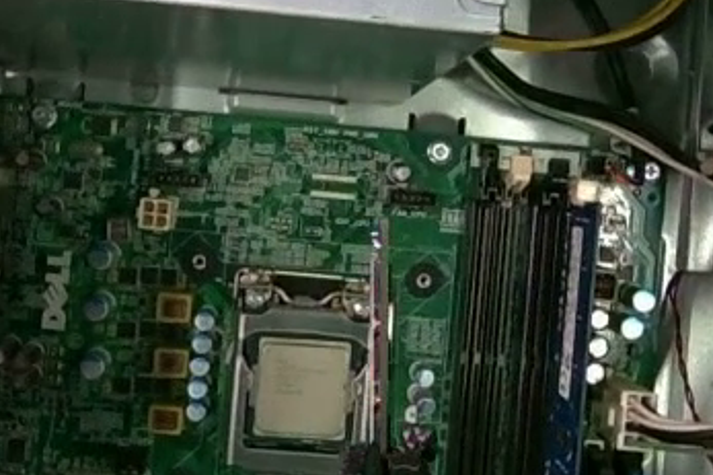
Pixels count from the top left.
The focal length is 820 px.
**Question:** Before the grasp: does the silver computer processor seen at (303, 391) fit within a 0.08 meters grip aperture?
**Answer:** Yes.

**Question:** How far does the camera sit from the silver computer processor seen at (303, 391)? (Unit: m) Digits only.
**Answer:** 0.266

